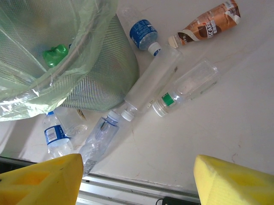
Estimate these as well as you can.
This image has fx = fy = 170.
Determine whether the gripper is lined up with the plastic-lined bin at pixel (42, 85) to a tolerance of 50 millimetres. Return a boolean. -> false
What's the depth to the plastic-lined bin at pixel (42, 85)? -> 189 millimetres
